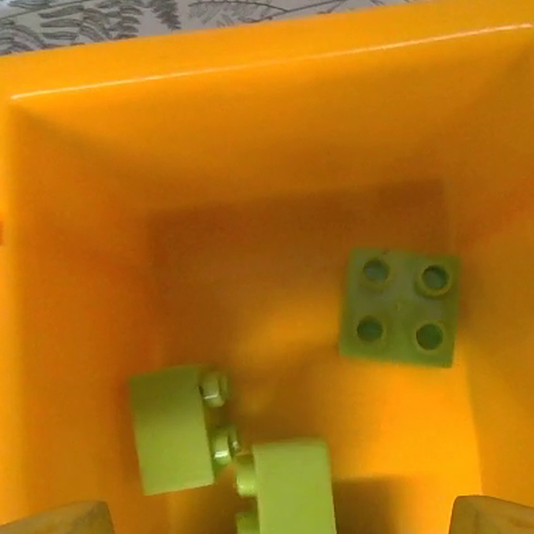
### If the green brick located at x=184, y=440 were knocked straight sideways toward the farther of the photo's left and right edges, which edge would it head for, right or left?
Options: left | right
right

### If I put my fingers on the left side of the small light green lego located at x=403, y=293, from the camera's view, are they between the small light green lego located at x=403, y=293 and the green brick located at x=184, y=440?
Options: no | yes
yes

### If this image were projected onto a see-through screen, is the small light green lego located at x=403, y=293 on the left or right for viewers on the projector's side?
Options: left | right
right

